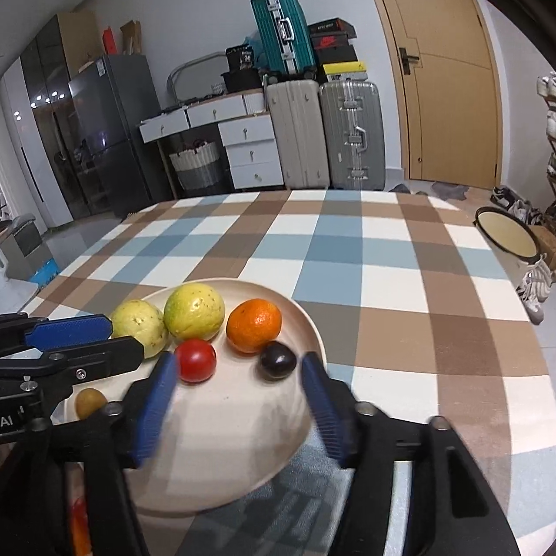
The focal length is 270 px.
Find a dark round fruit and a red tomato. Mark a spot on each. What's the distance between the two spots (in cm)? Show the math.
Dark round fruit: at (278, 360), depth ≈ 17.5 cm
Red tomato: at (195, 354), depth ≈ 18.5 cm
Gap in the image plane ≈ 5.7 cm
Depth gap = 18.5 − 17.5 = 1.0 cm
Total distance = √(gap in the image plane² + depth gap²) = √(5.7² + 1.0²) = 5.8 cm
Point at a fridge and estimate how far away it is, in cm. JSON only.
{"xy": [113, 93], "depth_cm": 176.9}
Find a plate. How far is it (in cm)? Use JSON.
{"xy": [231, 429], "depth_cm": 16.2}
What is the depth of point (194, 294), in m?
0.209
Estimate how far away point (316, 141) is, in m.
1.415
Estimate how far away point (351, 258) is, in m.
0.288
